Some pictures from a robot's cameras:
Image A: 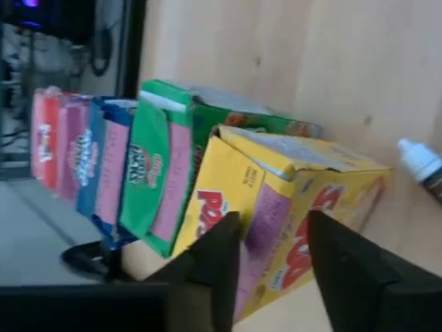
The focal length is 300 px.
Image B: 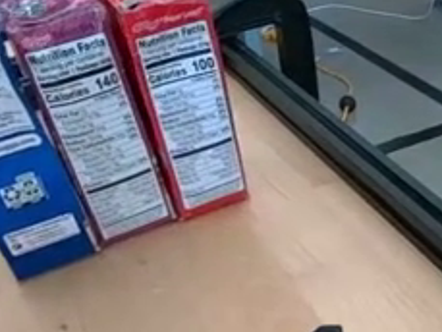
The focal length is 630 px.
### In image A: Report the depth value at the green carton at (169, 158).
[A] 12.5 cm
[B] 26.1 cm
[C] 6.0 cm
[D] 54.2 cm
A

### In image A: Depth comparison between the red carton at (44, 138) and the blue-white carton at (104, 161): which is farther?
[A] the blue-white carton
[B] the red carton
B

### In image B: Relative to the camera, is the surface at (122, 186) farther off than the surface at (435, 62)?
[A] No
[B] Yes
A

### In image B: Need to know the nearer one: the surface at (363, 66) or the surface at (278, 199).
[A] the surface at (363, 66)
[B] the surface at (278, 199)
B

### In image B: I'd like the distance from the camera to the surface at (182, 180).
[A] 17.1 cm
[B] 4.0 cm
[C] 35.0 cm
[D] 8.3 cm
C

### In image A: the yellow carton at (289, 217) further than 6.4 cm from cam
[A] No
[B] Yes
B

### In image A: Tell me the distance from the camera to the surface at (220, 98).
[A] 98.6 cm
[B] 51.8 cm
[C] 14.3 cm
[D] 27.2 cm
C

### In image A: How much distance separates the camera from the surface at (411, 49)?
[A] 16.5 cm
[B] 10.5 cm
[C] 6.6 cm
A

